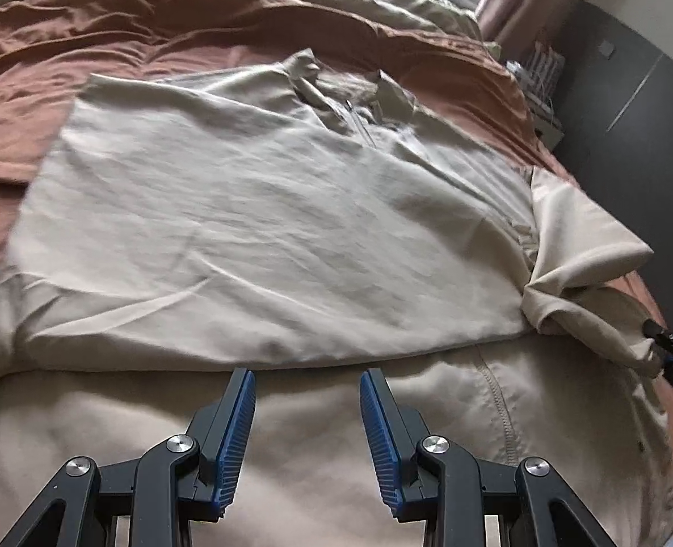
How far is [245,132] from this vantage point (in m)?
0.28

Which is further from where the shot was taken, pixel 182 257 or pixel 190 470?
pixel 182 257

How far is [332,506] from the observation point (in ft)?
0.46

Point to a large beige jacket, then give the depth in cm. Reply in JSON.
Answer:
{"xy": [257, 210], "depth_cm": 23.6}

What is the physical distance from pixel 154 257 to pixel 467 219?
257 mm

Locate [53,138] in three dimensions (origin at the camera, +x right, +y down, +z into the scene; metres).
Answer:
(-0.251, -0.127, 0.220)

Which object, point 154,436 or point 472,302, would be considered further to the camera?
point 472,302

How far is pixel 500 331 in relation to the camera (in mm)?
252

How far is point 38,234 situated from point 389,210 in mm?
263

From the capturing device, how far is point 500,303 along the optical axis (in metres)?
0.27

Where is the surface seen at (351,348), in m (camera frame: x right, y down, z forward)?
(0.009, 0.042, 0.193)

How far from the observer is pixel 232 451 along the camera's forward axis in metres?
0.08

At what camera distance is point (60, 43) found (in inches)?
11.72

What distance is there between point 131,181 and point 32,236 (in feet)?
0.27

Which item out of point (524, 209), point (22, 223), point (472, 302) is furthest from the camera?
point (524, 209)

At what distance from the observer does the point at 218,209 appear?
0.735ft

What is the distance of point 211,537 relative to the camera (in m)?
0.10

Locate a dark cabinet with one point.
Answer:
(643,120)

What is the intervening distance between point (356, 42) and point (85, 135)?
19.45 inches
